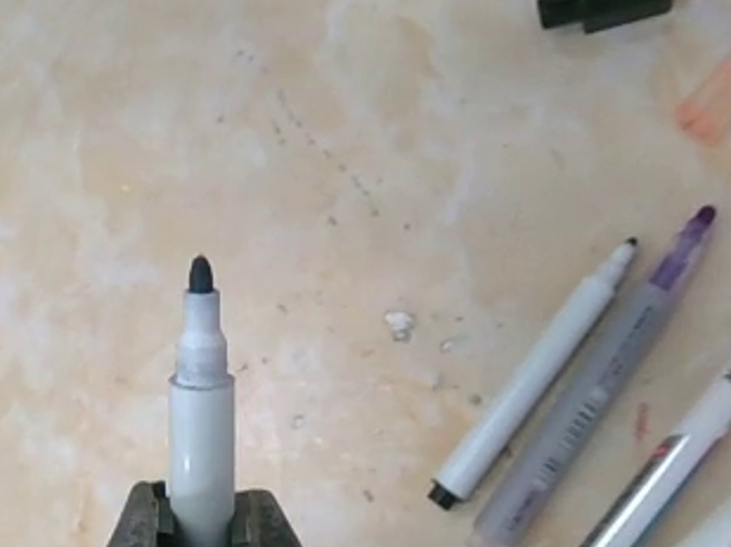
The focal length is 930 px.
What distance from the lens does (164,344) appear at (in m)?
0.271

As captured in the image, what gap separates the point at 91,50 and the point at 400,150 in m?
0.107

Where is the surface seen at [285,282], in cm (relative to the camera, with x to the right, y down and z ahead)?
(-2.4, 0.3, 26.9)

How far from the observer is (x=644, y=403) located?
0.808 feet

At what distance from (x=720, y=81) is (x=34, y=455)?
216 mm

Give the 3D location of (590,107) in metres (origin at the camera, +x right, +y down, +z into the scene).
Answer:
(0.060, -0.044, 0.267)

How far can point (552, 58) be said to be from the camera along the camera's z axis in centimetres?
27.2

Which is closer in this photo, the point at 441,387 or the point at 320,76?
the point at 441,387

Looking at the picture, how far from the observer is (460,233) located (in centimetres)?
26.5

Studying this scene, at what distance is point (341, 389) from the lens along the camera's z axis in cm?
26.0

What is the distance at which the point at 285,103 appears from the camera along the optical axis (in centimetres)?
28.2

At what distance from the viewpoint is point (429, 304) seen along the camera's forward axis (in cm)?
26.1

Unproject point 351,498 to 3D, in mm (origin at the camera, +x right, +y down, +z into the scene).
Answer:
(-4, 62, 252)

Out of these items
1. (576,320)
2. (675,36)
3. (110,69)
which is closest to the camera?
(576,320)

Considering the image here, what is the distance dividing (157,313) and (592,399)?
12.5cm

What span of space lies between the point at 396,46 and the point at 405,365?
3.68 inches

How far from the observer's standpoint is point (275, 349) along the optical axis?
0.871 ft

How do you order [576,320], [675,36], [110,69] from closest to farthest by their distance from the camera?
[576,320]
[675,36]
[110,69]

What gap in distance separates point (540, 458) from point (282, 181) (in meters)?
0.108

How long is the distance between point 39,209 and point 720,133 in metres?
0.197

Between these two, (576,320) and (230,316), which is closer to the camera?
(576,320)

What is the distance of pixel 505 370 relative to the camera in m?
0.254

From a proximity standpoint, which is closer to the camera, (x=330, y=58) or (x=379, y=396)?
(x=379, y=396)
